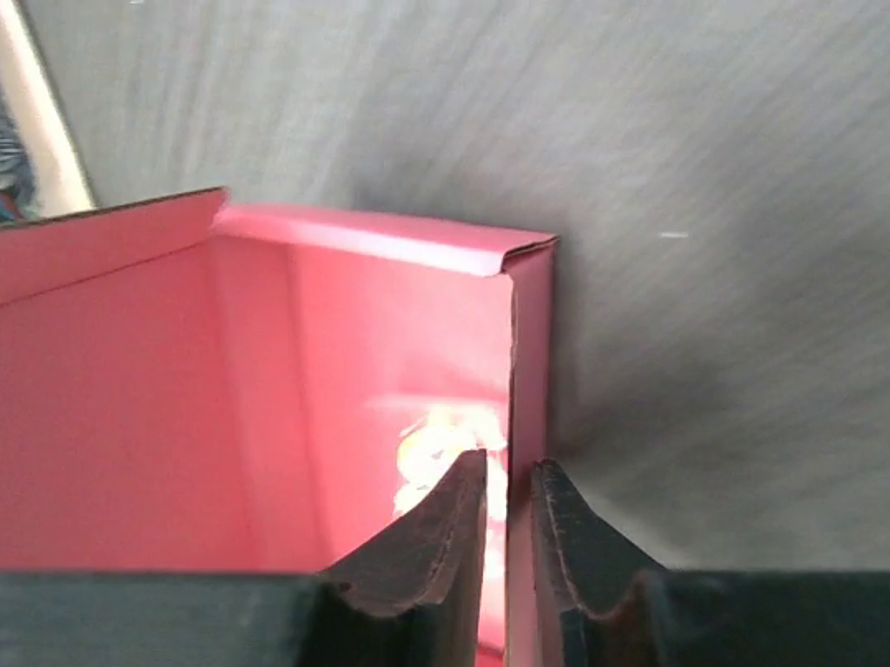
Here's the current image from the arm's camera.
The gap from the gripper tips to the paper box near [290, 351] is around 7.7 cm.
